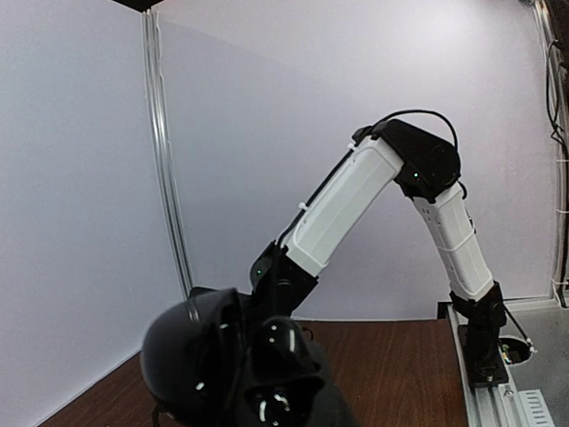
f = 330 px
I need to know which is nearer the camera, the spot at pixel (180, 92) or the spot at pixel (380, 322).
the spot at pixel (380, 322)
Compare the spot at pixel (219, 158) with the spot at pixel (500, 299): which one is closer to the camera?
the spot at pixel (500, 299)
For this image, is the camera closer to the spot at pixel (19, 183) or not, when compared with the spot at pixel (154, 199)?
yes
From this vantage point, how far off is the spot at pixel (358, 362)? No need to be exact. Write numbers in words.
fifty-six centimetres
how far is the spot at pixel (19, 183) from the spot at pixel (219, 158) in real life
No need to be exact. Write numbers in words.
fifty centimetres
